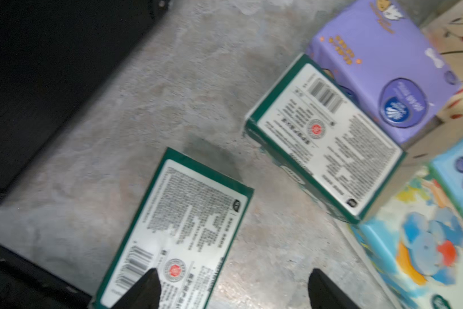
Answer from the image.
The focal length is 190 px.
**Question:** How big is the gap between the gripper tips and the purple pack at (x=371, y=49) (inches)? Use a full sentence.
**Answer:** From the end effector fingertips to the purple pack it is 9.0 inches.

